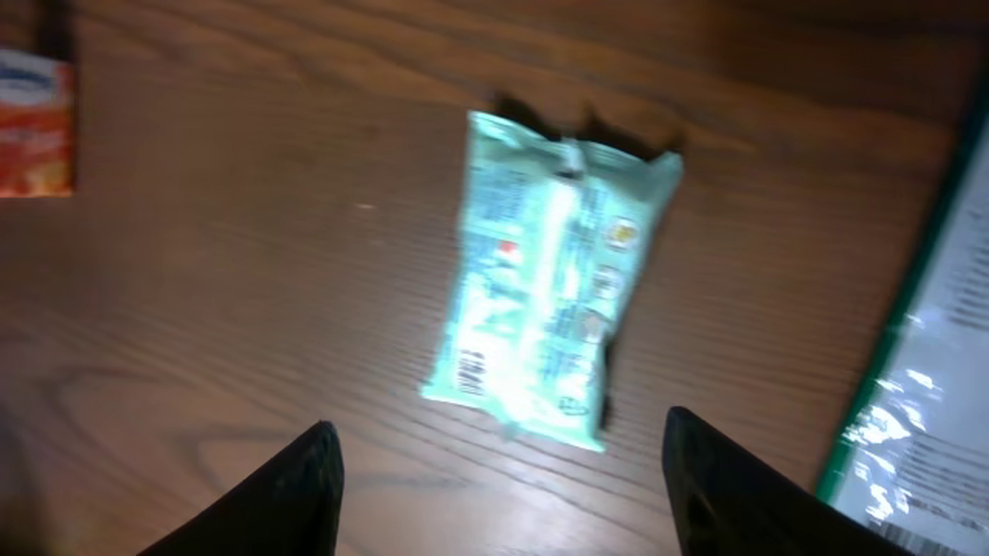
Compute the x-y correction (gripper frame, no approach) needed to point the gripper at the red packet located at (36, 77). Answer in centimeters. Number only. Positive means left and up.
[24, 6]

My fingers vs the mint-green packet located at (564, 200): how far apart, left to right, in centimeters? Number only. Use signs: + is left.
-3

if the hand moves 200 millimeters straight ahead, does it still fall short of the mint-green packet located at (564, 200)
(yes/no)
No.

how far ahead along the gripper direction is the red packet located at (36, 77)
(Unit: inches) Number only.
8

